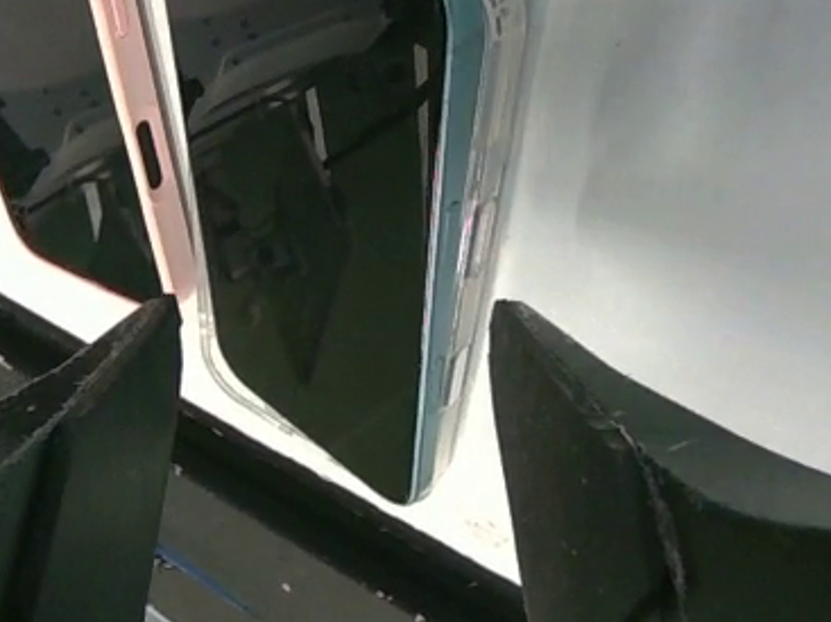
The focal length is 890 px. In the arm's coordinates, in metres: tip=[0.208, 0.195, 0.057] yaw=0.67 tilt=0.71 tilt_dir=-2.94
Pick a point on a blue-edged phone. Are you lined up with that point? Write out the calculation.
Blue-edged phone: pixel (349, 26)
Going straight down, the gripper lands at: (405, 251)
Error right in the image ~ -0.011 m
Error up in the image ~ 0.041 m
Image right, in the arm's axes = (cos(yaw), sin(yaw)) = (cos(0.67), sin(0.67)) = (0.784, 0.621)
Image up, in the arm's axes = (-sin(yaw), cos(yaw)) = (-0.621, 0.784)
Move = error right * image right + error up * image up = -0.011 * (0.784, 0.621) + 0.041 * (-0.621, 0.784) = (-0.034, 0.025) m
New position = tip + move = (0.208, 0.195) + (-0.034, 0.025) = (0.174, 0.220) m
Distance to move = sqrt((-0.034)**2 + 0.025**2) = 0.042 m
Lined up (within 0.02 m)? 0.042 >= 0.02, so no
